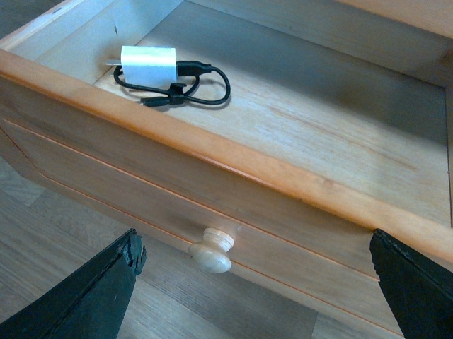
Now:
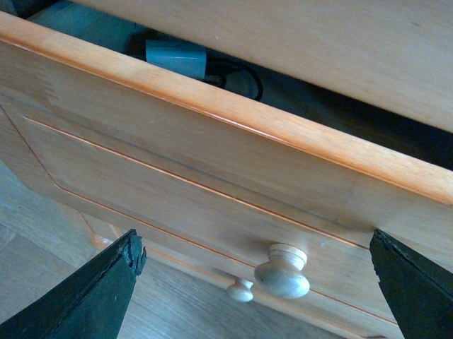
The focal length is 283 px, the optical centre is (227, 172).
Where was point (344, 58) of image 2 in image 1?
out of view
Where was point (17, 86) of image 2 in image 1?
out of view
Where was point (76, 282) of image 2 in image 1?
on the gripper
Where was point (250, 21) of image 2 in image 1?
out of view
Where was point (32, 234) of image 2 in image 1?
hidden
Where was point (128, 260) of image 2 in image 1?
on the gripper
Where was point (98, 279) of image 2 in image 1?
on the gripper
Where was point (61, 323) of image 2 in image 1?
on the gripper
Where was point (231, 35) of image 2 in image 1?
out of view
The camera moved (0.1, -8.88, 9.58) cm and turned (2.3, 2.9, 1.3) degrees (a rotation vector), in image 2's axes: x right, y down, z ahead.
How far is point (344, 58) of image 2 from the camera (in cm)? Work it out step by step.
Match in image 1: out of view, so can't triangulate
Depth by eye: about 8.0 cm
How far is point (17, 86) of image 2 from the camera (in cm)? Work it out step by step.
Match in image 1: out of view, so can't triangulate
Depth by eye: about 10.2 cm
